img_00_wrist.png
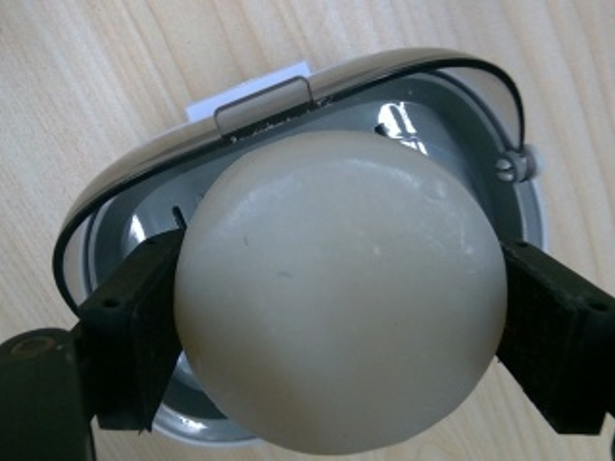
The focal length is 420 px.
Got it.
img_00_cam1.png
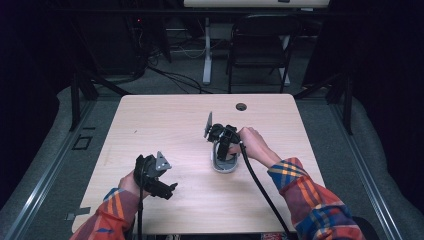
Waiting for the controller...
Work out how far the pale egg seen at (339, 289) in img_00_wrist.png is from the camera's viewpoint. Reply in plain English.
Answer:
The picture puts the pale egg seen at (339, 289) in img_00_wrist.png at a depth of 74 mm.
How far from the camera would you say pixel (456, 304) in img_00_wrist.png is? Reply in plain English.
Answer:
Pixel (456, 304) in img_00_wrist.png lies at roughly 77 mm from the camera.
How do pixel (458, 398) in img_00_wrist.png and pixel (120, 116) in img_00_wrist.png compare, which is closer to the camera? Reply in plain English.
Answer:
The nearer to the camera, of pixel (458, 398) in img_00_wrist.png and pixel (120, 116) in img_00_wrist.png, is pixel (458, 398) in img_00_wrist.png.
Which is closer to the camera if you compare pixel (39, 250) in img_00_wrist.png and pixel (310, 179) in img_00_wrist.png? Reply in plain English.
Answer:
In the depth comparison of pixel (39, 250) in img_00_wrist.png and pixel (310, 179) in img_00_wrist.png, the closer one is pixel (310, 179) in img_00_wrist.png.
